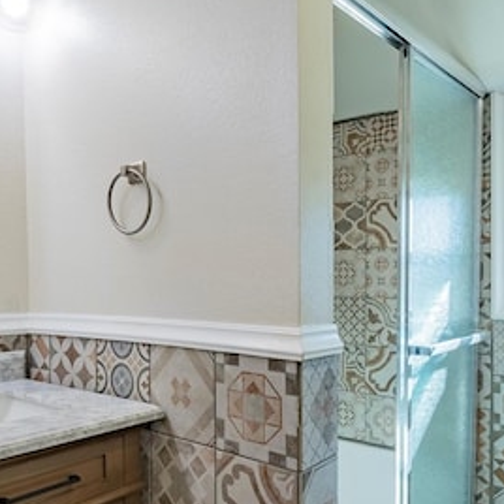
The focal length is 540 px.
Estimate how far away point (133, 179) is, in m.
1.342
